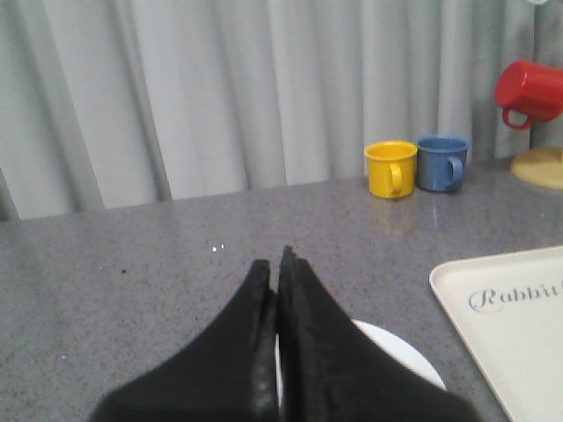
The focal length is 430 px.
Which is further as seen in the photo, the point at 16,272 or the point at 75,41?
the point at 75,41

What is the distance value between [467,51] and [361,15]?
0.170 meters

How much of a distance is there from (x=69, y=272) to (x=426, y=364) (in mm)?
455

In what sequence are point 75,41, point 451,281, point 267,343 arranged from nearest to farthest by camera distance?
1. point 267,343
2. point 451,281
3. point 75,41

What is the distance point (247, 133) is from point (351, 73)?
0.190 m

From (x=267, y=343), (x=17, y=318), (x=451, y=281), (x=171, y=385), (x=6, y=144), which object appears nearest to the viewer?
(x=171, y=385)

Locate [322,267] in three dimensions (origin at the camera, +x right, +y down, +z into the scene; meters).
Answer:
(0.047, 0.090, 0.506)

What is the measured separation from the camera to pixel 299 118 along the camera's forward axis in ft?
2.268

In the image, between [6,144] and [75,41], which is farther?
[6,144]

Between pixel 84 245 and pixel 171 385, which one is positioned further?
pixel 84 245

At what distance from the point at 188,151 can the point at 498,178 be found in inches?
19.20

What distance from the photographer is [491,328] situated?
0.383 meters

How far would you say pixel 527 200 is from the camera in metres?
0.588

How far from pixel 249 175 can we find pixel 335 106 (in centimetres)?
18.5

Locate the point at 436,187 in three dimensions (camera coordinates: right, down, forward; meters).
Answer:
(0.229, -0.006, 0.641)

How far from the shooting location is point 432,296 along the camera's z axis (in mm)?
436

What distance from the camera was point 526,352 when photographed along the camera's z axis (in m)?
0.354

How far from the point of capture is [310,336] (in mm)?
79

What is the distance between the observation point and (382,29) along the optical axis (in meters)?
0.643

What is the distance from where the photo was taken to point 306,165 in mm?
727

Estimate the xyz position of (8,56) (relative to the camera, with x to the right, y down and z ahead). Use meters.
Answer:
(-0.400, -0.197, 0.635)

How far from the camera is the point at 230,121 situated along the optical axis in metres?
0.687

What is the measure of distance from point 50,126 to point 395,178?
54.5 centimetres
